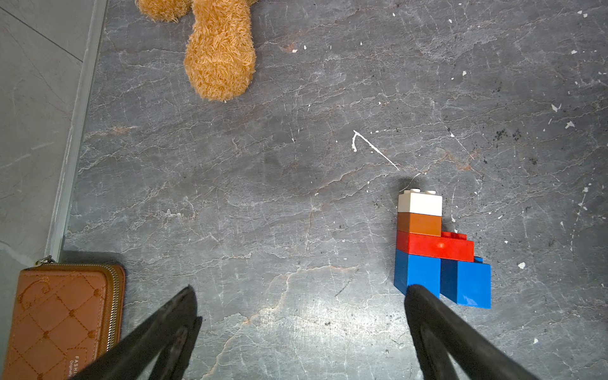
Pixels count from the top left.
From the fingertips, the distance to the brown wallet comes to 28.4cm.
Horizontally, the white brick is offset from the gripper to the right.
